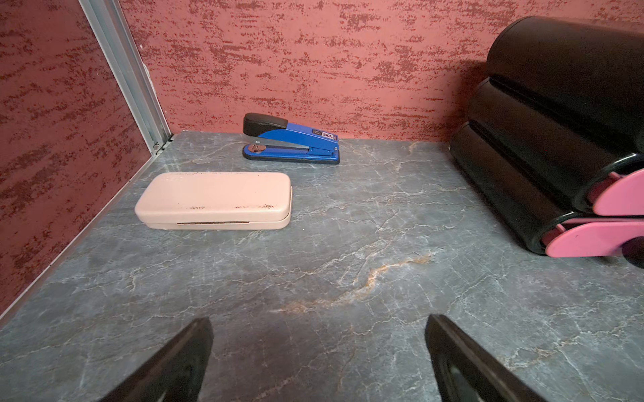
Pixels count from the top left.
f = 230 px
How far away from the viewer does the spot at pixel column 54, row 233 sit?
It's 0.275 metres away.
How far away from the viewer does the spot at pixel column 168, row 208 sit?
It's 0.237 metres away.
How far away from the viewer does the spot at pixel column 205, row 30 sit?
It's 0.346 metres away.
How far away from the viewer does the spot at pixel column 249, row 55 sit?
It's 0.367 metres away.
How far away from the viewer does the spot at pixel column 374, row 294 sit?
It's 0.213 metres away.
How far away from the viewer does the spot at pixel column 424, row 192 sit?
It's 0.324 metres away.
